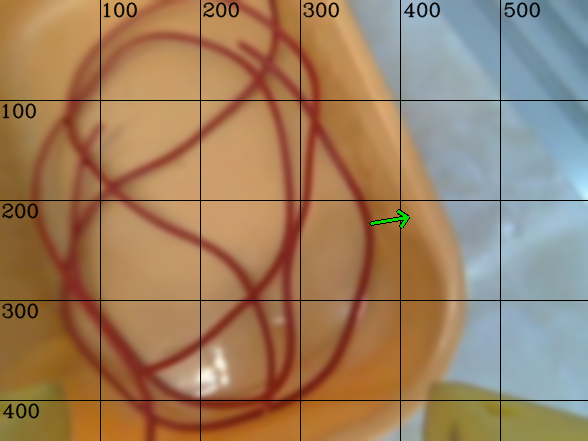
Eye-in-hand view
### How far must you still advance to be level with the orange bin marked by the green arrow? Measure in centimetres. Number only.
8.6

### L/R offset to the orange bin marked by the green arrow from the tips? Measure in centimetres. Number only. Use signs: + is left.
-5.3

